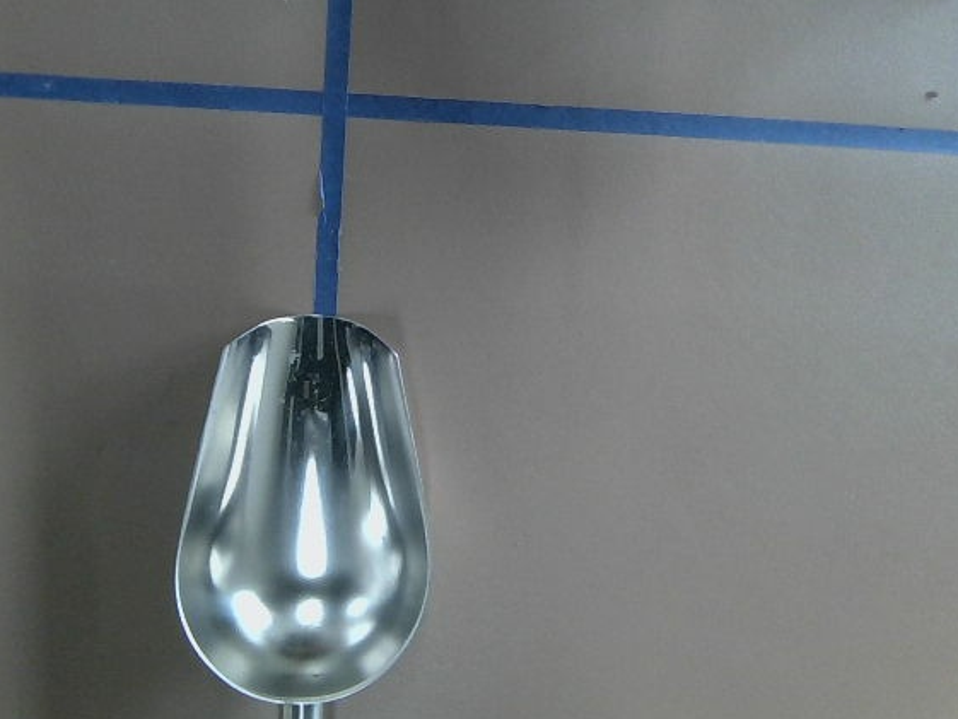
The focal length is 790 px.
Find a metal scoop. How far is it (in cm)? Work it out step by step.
Location: (303, 566)
Edge pixels: (183, 526), (424, 526)
Size in pixels = 424 - 183 = 241 px
Real size ~ 9.5 cm
Depth = focal length * real size / size in pixels = 790 * 9.5 / 241 = 31.1 cm
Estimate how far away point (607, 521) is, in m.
0.348
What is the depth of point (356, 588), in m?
0.315
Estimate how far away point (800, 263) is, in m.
0.345
